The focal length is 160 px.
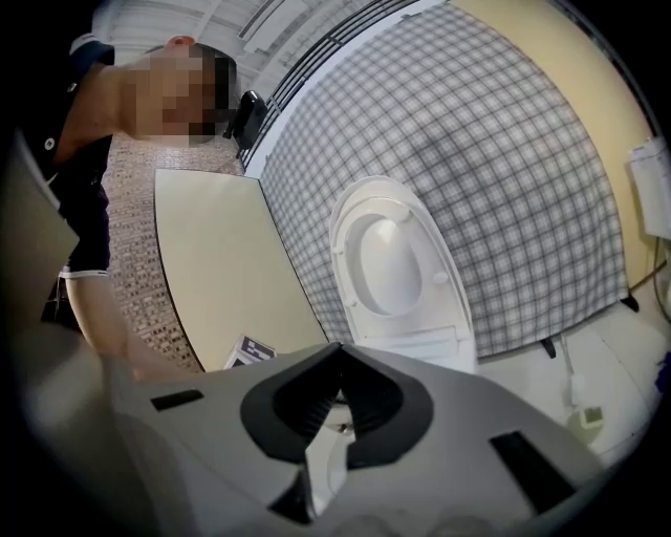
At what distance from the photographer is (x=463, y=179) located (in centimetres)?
44.1

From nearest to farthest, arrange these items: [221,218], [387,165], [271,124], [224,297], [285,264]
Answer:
[387,165] < [224,297] < [221,218] < [285,264] < [271,124]

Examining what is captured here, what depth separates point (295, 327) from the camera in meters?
1.10

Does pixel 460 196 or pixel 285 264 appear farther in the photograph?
pixel 285 264

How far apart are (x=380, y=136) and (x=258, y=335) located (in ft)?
4.06

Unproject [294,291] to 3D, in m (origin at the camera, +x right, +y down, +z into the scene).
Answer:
(-0.333, 0.192, 1.205)

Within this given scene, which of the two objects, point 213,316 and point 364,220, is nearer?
point 364,220

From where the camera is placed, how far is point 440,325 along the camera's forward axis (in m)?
0.37

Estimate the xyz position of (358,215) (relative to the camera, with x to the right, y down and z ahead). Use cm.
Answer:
(6.7, -16.0, 48.1)

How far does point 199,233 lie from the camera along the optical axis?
786 mm

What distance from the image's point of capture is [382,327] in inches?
18.96

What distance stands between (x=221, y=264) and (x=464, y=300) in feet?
3.78

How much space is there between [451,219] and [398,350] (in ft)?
1.63

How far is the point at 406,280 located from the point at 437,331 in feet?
0.57

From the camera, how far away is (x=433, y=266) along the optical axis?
0.36 m

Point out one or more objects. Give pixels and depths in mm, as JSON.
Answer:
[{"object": "raised lid", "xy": [393, 263], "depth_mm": 483}]

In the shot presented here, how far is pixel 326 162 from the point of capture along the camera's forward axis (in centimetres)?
75.3

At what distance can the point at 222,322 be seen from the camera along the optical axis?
750mm
